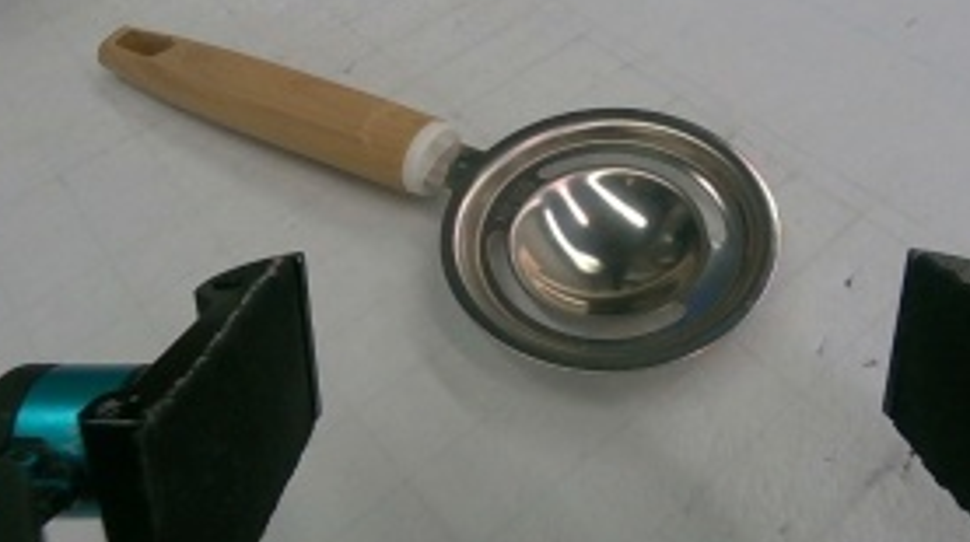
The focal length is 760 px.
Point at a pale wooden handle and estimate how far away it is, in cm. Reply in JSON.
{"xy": [344, 127], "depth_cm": 18.3}
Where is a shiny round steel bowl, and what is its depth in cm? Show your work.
Location: (611, 222)
Endpoints: (447, 256), (775, 223)
Size in the image = √((775 − 447)² + (256 − 223)²) = 330 px
Real size ≈ 7.3 cm
Distance = focal length × real size ÷ size in the image = 760 × 7.3 ÷ 330 = 16.8 cm
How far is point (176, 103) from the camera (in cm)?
21.0
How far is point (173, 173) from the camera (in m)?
0.20
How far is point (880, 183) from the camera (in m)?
0.18
